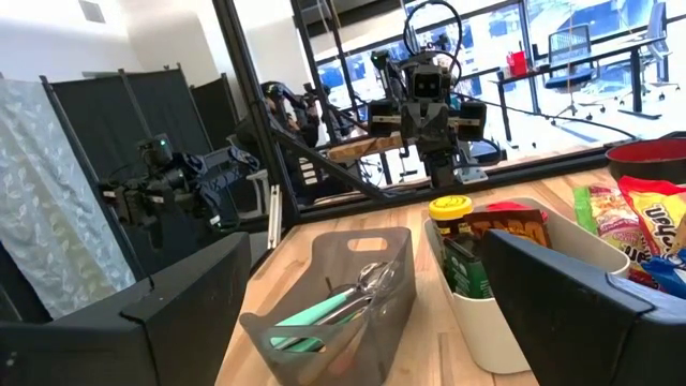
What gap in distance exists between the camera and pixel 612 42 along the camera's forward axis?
12.645 feet

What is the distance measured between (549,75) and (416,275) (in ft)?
14.904

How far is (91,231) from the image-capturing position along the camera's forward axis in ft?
7.788

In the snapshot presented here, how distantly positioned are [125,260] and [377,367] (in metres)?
2.852

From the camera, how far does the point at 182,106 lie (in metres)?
3.431

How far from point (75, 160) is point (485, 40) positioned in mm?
4278

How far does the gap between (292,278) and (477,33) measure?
14.637 ft

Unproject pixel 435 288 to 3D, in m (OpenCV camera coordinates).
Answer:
(0.121, 0.125, 0.446)

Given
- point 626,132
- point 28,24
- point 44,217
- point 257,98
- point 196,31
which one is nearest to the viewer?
point 257,98

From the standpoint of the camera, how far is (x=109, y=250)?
2483 mm

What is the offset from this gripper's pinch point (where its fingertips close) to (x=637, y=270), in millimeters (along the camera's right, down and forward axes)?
(237, 48, 180)

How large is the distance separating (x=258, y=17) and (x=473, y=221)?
404.0 centimetres

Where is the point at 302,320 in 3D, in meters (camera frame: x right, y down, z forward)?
(-0.042, 0.142, 0.383)

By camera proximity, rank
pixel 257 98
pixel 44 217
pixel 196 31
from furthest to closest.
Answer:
1. pixel 196 31
2. pixel 44 217
3. pixel 257 98

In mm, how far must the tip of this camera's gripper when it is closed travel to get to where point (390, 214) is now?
636

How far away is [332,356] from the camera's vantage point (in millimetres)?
306

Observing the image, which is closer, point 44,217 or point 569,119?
point 44,217

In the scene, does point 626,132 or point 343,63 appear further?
point 343,63

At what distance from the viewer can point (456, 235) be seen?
0.387 m

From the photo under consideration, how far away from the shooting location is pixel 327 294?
0.494 meters

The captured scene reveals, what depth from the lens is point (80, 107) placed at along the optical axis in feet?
7.967

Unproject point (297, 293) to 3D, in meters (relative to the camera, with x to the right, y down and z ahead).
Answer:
(-0.055, 0.129, 0.440)

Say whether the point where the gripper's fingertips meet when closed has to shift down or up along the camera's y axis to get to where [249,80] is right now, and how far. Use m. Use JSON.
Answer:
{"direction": "up", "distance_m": 0.244}

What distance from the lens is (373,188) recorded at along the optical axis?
0.777 m

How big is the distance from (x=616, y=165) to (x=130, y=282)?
298.0cm

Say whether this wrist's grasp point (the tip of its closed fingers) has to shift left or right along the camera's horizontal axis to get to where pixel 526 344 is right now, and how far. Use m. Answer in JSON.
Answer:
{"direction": "right", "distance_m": 0.036}

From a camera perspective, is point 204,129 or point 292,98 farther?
point 204,129
